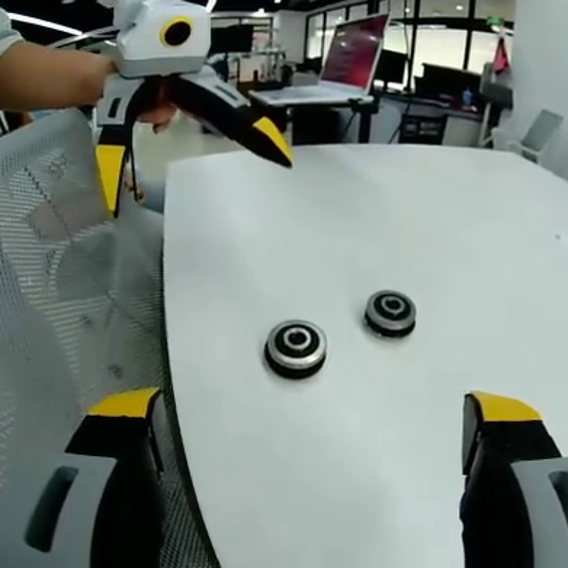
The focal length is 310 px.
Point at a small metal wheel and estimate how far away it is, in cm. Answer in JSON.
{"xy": [297, 346], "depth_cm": 20.1}
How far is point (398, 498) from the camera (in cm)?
12.8
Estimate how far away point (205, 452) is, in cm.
14.7
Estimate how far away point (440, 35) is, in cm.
305.4
